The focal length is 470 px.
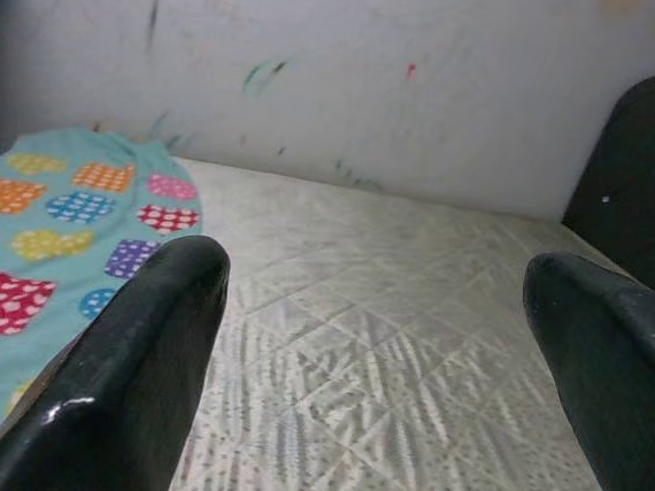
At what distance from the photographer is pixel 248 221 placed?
102.3 centimetres

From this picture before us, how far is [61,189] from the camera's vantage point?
931mm

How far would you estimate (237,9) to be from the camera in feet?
3.834

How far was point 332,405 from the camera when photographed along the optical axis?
23.57 inches

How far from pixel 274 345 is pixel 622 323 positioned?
0.636m

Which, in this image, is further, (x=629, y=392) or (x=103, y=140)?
(x=103, y=140)

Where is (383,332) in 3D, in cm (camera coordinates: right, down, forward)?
(9.2, 14.3, 76.0)

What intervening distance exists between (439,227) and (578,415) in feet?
3.961

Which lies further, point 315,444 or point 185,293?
point 315,444

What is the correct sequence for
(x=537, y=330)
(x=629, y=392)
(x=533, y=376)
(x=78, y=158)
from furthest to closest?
(x=78, y=158) > (x=533, y=376) > (x=537, y=330) > (x=629, y=392)

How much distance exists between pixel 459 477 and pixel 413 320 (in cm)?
31.2

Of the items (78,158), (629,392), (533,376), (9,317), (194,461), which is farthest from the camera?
(78,158)

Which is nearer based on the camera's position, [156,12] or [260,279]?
[260,279]

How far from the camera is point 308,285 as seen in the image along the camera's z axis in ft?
2.761

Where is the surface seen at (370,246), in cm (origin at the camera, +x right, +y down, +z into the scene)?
(9.9, 0.2, 105.0)

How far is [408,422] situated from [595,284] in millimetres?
569

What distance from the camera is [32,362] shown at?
0.554m

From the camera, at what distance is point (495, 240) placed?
1263 millimetres

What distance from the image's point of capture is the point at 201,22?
117.0cm

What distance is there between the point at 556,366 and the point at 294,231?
0.949 metres

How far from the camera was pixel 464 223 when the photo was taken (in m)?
1.328

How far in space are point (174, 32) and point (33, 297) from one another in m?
0.797

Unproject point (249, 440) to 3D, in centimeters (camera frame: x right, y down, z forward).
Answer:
(-8.6, 21.8, 52.5)
